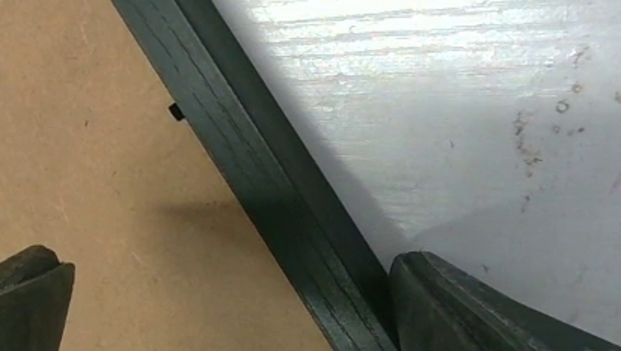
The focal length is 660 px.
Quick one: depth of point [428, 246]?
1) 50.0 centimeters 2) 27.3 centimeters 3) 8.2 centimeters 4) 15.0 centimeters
4) 15.0 centimeters
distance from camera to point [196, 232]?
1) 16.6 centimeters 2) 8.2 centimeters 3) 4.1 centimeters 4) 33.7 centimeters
1) 16.6 centimeters
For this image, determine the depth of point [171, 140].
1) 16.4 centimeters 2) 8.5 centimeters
1) 16.4 centimeters
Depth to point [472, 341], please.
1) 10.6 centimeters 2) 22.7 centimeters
1) 10.6 centimeters
